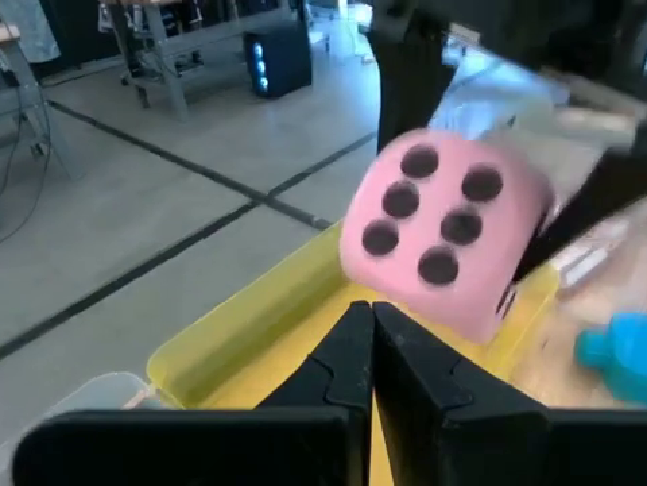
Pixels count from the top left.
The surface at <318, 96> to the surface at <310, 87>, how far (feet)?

~0.9 ft.

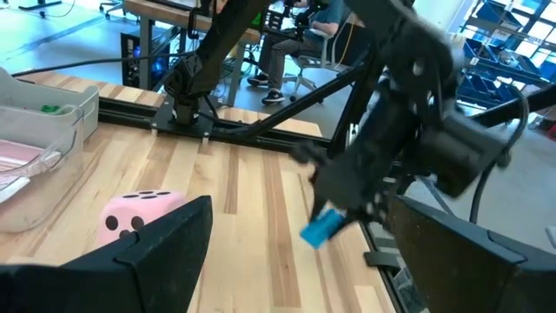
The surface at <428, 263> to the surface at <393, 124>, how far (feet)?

~0.8 ft.

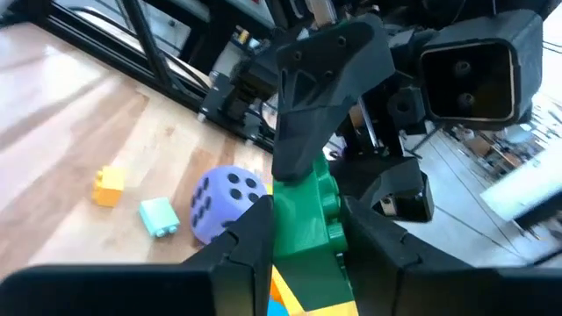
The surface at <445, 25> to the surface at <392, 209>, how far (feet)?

~0.4 ft.

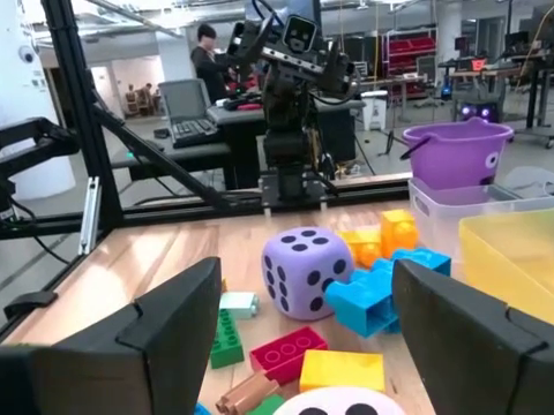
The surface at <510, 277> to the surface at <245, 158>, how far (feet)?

~2.8 ft.

